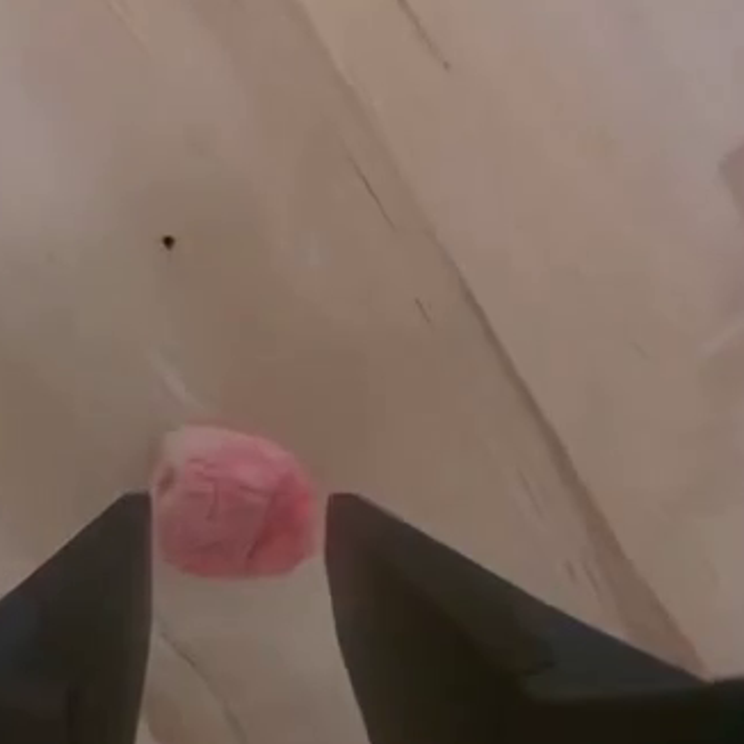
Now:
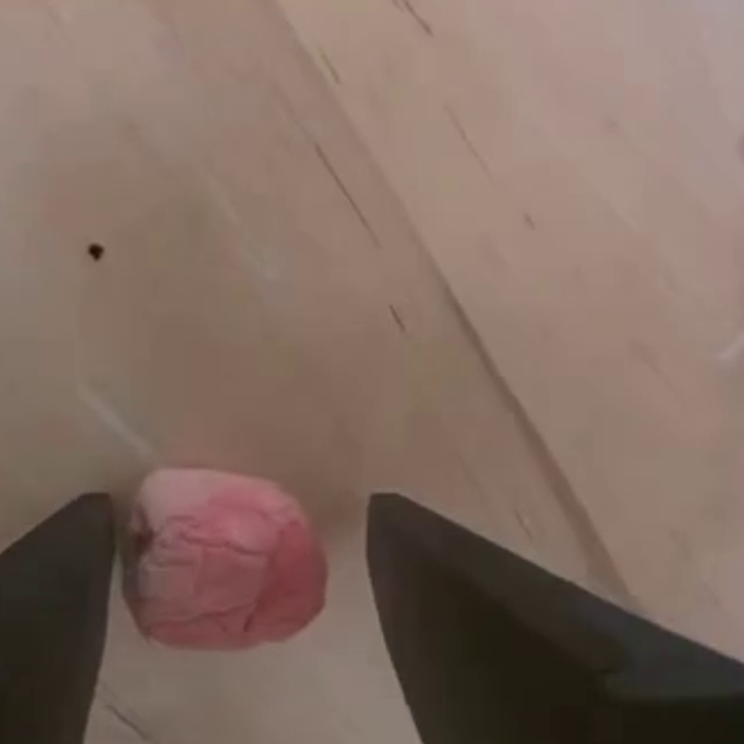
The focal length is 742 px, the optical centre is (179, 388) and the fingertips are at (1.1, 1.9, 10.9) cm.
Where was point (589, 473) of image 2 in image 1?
[587, 446]
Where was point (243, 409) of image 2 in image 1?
[282, 378]
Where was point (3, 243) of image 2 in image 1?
[93, 234]
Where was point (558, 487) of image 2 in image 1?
[558, 457]
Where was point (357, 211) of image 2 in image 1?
[387, 218]
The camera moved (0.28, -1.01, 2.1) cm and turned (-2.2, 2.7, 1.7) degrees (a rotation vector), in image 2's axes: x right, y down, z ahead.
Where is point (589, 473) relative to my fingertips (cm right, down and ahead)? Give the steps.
In image 1: (587, 446)
Lens distortion: small
Corrected for the turn = (587, 446) rotated by (2.2, -2.7, -1.7) degrees = (543, 405)
Parallax in y = 405 - 473 = -68 px
Pixels from centre = 405 - 388 = 17 px
Depth = (focal length × move down - pixels from centre × move ahead) / parallax = (742 × (-1.01) - 17 × 2.1) / (-68) = (-749.42 - 35.7) / (-68) = -785.12 / (-68) = 11.5 cm
Right of the camera = (x - centre x) × depth / focal length = (589 - 179) × 11.5 / 742 = 6.4 cm
Down from the camera = (y - centre y) × depth / focal length = (473 - 388) × 11.5 / 742 = 1.3 cm
From the fingertips = (right, down, depth) - fingertips = (6.4, 1.3, 11.5) - (1.1, 1.9, 10.9) = (5.3, -0.6, 0.6) cm
If I closed now, would that point be between the fingertips? no
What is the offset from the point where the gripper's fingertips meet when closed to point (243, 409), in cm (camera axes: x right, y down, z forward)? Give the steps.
In image 1: (282, 378)
Lens distortion: small
Corrected for the turn = (282, 378) rotated by (2.2, -2.7, -1.7) degrees = (246, 347)
Parallax in y = 347 - 409 = -62 px
Pixels from centre = 347 - 388 = -41 px
Depth = (focal length × move down - pixels from centre × move ahead) / parallax = (742 × (-1.01) - (-41) × 2.1) / (-62) = (-749.42 - (-86.1)) / (-62) = -663.32 / (-62) = 10.7 cm
Right of the camera = (x - centre x) × depth / focal length = (243 - 179) × 10.7 / 742 = 0.9 cm
Down from the camera = (y - centre y) × depth / focal length = (409 - 388) × 10.7 / 742 = 0.3 cm
From the fingertips = (right, down, depth) - fingertips = (0.9, 0.3, 10.7) - (1.1, 1.9, 10.9) = (-0.2, -1.6, -0.2) cm
If I closed now, would that point be between the fingertips? maybe
